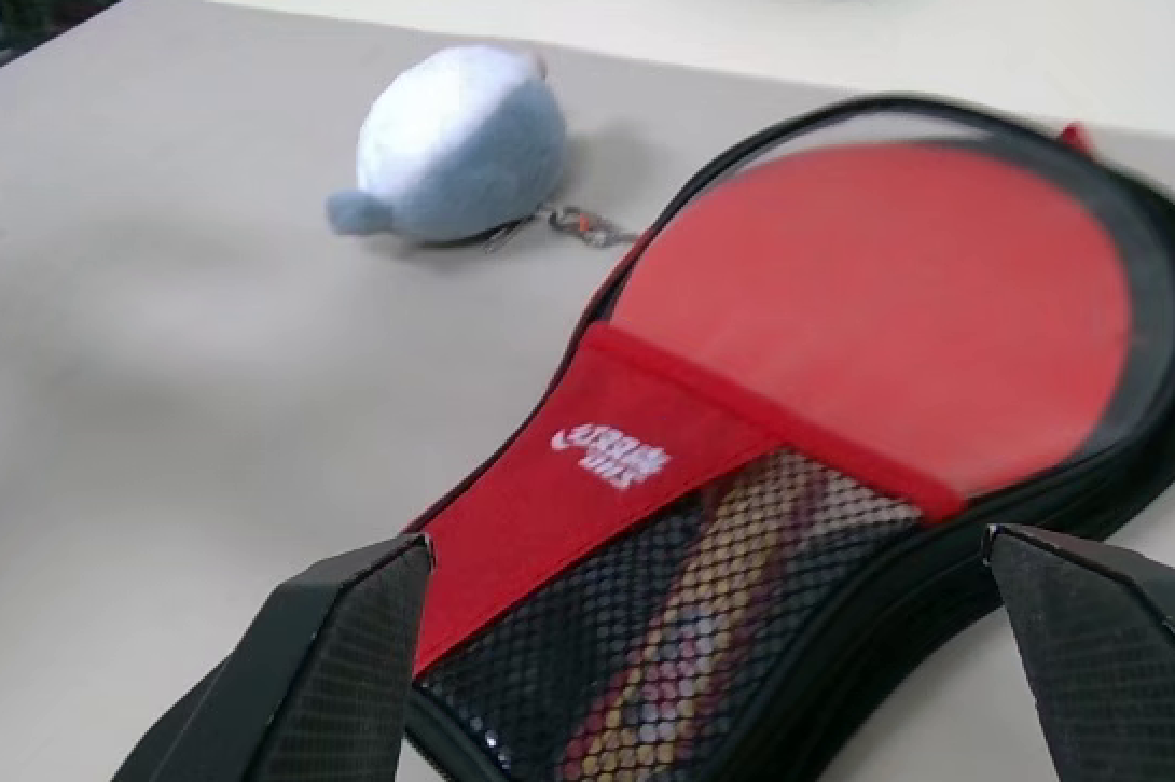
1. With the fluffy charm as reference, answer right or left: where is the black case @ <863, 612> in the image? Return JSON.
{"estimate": "right"}
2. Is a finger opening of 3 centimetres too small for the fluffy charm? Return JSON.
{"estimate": true}
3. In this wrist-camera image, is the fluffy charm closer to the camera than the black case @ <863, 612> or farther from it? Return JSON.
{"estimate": "farther"}
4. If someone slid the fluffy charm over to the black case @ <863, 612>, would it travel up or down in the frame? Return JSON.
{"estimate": "down"}
